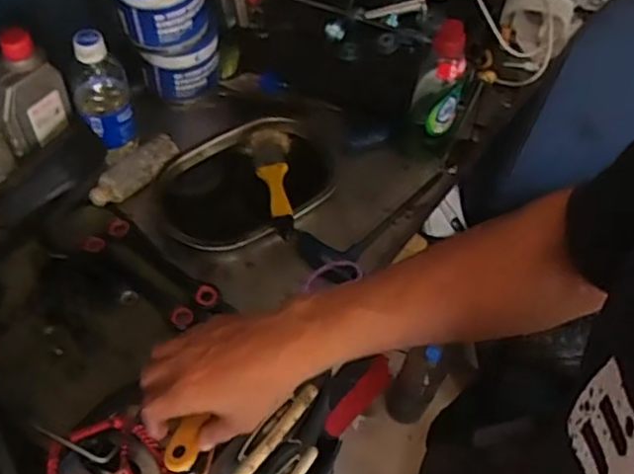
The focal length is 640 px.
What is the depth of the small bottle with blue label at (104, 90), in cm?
68.9
